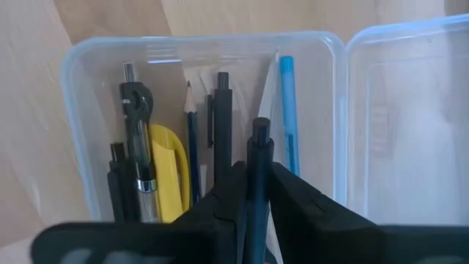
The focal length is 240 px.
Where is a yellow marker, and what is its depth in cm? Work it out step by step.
Pixel: (173, 194)
Opposite edges: (156, 174), (188, 171)
Size in the image = √((188 − 156)² + (174 − 171)²) = 32 px
Physical size ≈ 1.7 cm
Distance = focal length × physical size ÷ size in the image = 240 × 1.7 ÷ 32 = 12.8 cm
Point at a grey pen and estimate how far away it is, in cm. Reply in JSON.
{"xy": [135, 94], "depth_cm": 11.3}
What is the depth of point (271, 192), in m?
0.09
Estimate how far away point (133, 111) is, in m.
0.11
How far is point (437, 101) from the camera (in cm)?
18.9
